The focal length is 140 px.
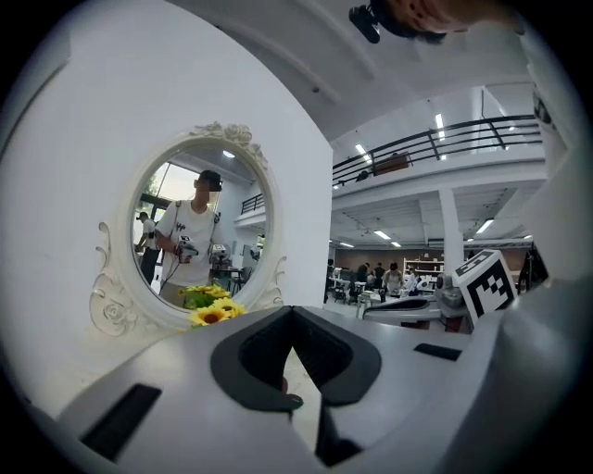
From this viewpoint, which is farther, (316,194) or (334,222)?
(334,222)

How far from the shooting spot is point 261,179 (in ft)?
1.682

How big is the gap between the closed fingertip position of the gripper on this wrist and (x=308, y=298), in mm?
645

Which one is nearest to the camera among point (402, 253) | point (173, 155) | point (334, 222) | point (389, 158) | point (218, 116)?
point (173, 155)

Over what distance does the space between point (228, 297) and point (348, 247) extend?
560.9 centimetres

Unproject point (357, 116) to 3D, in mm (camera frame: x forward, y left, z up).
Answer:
(2913, -1712, 3324)

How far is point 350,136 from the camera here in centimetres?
384.8

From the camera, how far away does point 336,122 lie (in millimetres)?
3346

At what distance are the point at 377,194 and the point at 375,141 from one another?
9.931 feet

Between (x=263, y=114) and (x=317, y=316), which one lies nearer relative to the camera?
(x=317, y=316)

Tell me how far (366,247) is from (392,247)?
1.366 meters

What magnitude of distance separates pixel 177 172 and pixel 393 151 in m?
3.562

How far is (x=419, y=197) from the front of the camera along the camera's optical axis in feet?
6.179

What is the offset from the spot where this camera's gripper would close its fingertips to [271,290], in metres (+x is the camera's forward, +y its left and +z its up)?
(0.409, 0.096, -0.152)

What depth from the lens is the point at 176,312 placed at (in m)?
0.301

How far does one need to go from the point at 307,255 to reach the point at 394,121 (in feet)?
16.377

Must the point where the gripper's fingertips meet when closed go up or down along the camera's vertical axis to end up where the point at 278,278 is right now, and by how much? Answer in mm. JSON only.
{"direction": "down", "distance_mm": 111}

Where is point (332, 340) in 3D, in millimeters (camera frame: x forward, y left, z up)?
(64, -20, -55)

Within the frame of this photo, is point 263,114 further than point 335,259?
No

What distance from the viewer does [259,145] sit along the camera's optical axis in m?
0.469

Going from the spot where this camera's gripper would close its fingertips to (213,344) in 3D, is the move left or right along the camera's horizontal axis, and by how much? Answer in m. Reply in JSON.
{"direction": "left", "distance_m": 0.047}

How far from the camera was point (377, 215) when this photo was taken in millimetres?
3396

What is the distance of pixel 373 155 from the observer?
2.697 meters

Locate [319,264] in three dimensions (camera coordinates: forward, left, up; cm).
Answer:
(77.8, -14.0, -15.3)

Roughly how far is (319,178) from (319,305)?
767 millimetres

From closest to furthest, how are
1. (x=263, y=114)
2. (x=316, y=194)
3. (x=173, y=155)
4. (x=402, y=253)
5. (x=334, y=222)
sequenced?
(x=173, y=155), (x=263, y=114), (x=316, y=194), (x=334, y=222), (x=402, y=253)

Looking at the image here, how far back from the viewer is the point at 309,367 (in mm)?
80
